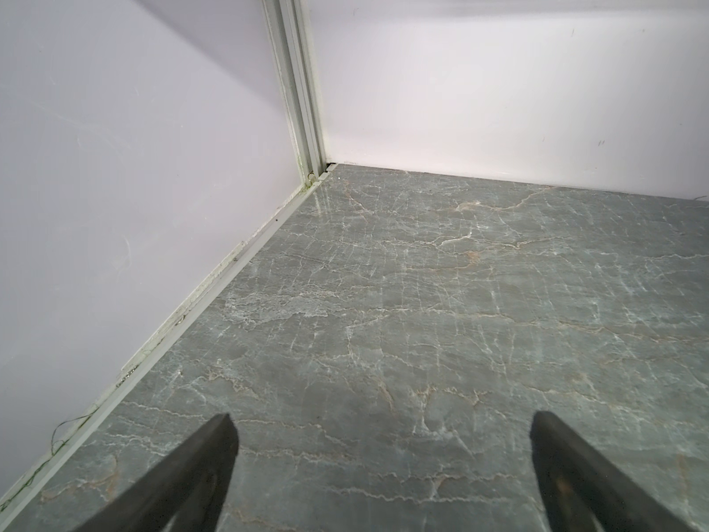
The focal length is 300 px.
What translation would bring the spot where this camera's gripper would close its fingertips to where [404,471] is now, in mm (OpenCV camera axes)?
(22, 60, 76)

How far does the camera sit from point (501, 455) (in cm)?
16.8

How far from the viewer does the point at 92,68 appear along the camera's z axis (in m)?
0.230

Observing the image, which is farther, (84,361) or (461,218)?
(461,218)

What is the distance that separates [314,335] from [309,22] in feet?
1.258

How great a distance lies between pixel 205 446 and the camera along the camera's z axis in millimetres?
86

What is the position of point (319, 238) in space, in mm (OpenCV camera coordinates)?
(-38, -29, 338)

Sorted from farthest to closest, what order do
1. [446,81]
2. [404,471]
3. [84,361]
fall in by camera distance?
1. [446,81]
2. [84,361]
3. [404,471]

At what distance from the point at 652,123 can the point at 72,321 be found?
590 mm

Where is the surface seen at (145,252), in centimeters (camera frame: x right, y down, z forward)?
(-19.0, -1.2, 28.9)

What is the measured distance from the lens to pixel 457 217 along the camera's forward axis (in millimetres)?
336

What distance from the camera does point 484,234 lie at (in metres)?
0.308

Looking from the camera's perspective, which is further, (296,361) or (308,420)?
(296,361)

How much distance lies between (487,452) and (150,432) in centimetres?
21.4

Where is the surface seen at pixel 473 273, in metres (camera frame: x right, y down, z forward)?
(0.111, 0.006, 0.272)

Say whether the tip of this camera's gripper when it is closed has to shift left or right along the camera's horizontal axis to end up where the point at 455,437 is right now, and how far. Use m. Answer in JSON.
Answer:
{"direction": "right", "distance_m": 0.055}

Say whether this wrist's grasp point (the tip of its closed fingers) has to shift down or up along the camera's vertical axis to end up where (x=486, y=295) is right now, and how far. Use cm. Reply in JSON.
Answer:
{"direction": "up", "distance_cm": 2.6}

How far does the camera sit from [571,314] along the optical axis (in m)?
0.227

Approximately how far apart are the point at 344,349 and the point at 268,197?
273 mm

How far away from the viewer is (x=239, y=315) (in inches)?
10.65

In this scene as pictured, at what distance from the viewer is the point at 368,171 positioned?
0.442 meters

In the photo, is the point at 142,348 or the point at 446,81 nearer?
the point at 142,348

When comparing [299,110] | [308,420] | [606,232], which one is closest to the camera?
[308,420]

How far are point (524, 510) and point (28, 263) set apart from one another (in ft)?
1.106

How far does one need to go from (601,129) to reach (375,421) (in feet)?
1.318

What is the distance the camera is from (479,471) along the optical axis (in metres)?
0.165

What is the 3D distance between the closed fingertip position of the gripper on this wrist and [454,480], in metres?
0.105
